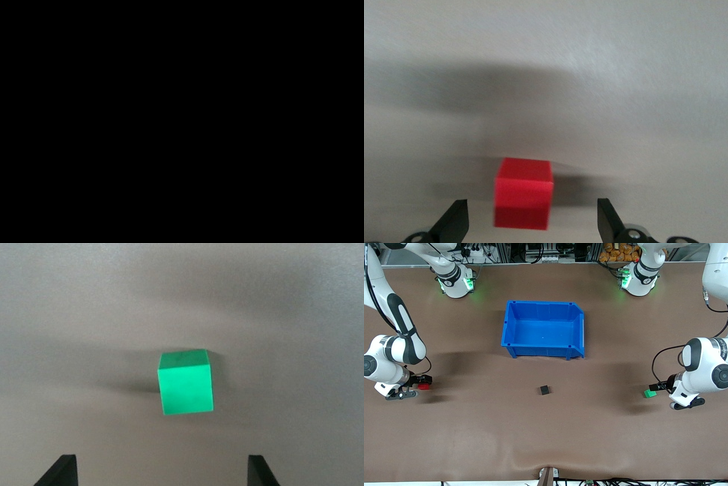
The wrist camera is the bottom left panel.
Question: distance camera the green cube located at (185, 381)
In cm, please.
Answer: 19.0 cm

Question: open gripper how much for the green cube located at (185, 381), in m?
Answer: 0.034 m

